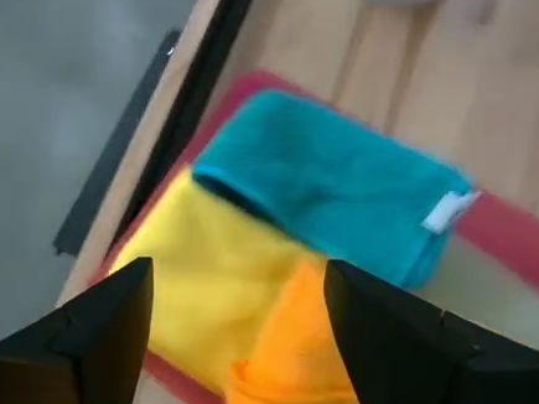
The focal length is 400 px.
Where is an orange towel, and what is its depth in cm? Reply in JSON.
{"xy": [289, 386], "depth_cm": 20.1}
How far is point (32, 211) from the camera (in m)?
1.18
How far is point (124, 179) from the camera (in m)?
0.31
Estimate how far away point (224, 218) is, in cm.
23.1
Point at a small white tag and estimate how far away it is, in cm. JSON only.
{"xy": [454, 203], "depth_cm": 20.7}
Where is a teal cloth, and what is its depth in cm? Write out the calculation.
Position in the image: (325, 179)
Opposite edges: (302, 241), (360, 122)
Size in pixels = √((360 - 302)² + (241 - 122)²) = 132 px
Real size ≈ 8.0 cm
Distance = focal length · real size / size in pixels = 400 · 8.0 / 132 = 24.2 cm
